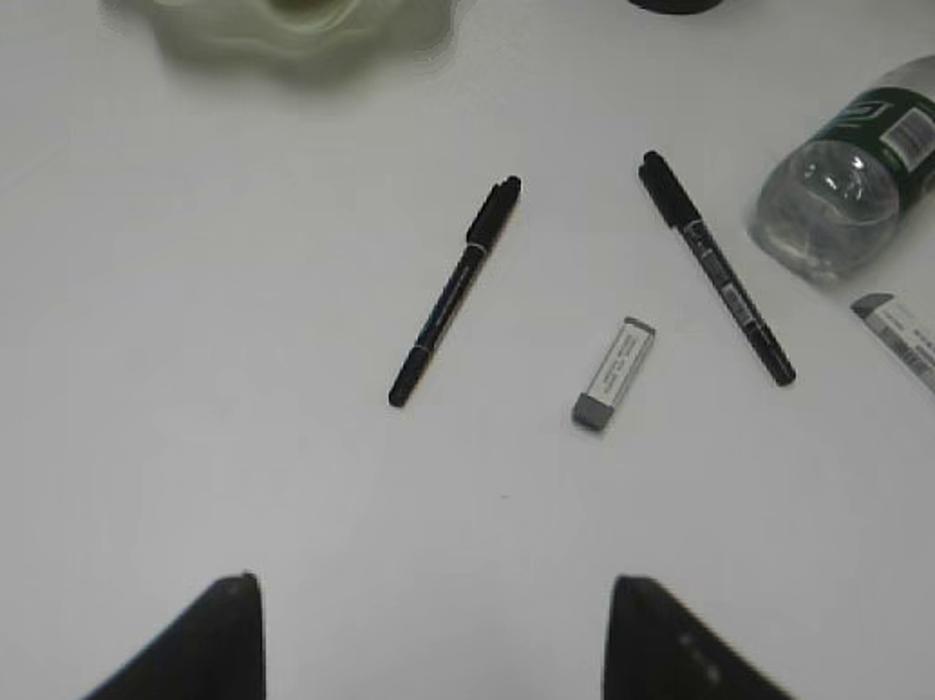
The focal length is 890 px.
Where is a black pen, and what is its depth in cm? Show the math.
Position in the image: (657, 176)
Endpoints: (643, 157), (792, 380)
Span in pixels = sqrt((792 - 643)^2 + (380 - 157)^2) = 268 px
Physical span: about 13.6 cm
Depth = focal length * physical span / span in pixels = 890 * 13.6 / 268 = 45.2 cm
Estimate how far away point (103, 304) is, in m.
0.400
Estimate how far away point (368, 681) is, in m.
0.328
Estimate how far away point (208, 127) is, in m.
0.456
